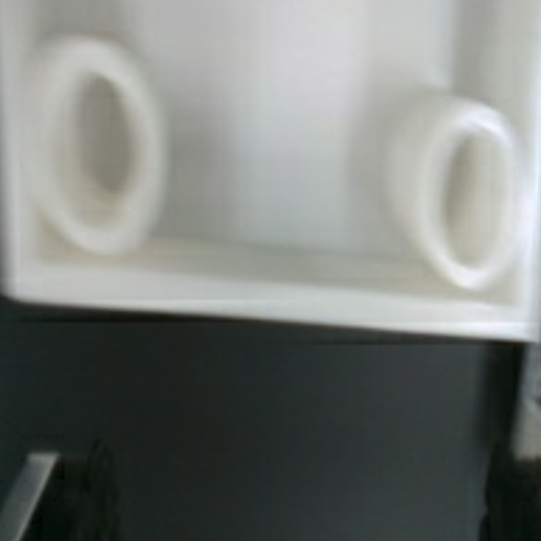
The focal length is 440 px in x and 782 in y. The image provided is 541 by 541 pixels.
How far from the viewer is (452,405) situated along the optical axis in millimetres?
188

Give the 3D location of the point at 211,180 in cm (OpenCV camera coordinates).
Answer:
(-2.2, -1.9, 16.2)

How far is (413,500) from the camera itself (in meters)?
0.193

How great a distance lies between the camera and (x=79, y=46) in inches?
5.43

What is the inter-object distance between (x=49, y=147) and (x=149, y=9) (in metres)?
0.042

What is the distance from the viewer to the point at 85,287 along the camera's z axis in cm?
15.1

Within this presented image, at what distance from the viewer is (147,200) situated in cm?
14.5

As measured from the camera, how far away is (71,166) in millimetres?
150

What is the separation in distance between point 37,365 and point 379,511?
0.141 metres

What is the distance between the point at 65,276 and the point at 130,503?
59 millimetres

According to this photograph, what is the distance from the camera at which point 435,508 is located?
0.194m

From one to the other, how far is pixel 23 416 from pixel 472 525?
187mm

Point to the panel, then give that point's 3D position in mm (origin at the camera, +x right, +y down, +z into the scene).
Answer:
(262, 110), at (-3, -33, 160)

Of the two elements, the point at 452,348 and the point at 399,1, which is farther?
the point at 452,348

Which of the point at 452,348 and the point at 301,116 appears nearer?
the point at 301,116

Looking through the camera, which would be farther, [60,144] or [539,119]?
[539,119]

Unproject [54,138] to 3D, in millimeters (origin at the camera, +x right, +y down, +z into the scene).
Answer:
(-70, -24, 144)

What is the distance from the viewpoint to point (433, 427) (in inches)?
7.43
